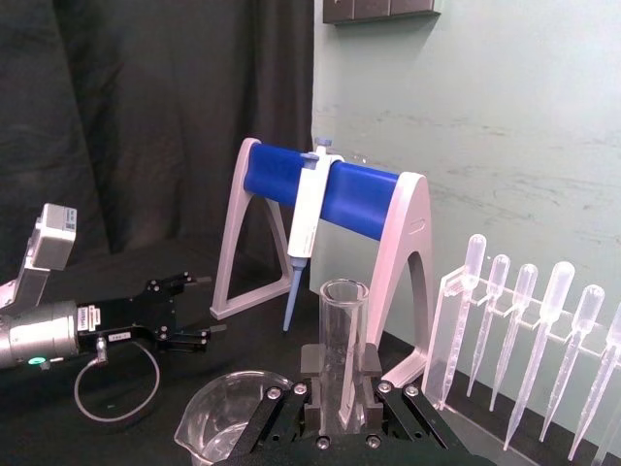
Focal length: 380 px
> Point to the test tube.
(342, 340)
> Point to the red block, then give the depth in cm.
There isn't a red block in this view.
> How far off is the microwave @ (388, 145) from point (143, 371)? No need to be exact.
I can't see the microwave here.
